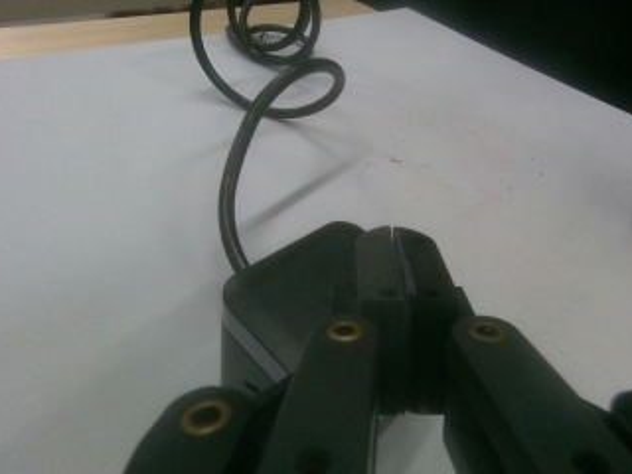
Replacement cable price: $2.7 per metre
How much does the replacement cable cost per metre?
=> $2.7 per metre
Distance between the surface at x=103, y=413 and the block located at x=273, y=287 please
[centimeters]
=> 8.1 centimeters
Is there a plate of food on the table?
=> No, there isn't.
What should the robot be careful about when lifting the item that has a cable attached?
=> Avoid pulling or snagging the cable.
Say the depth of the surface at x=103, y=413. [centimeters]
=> 15.5 centimeters
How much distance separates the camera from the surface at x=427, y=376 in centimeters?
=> 7.9 centimeters
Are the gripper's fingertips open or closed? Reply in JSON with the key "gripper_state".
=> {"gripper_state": "closed"}
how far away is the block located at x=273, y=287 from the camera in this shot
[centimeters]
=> 13.2 centimeters
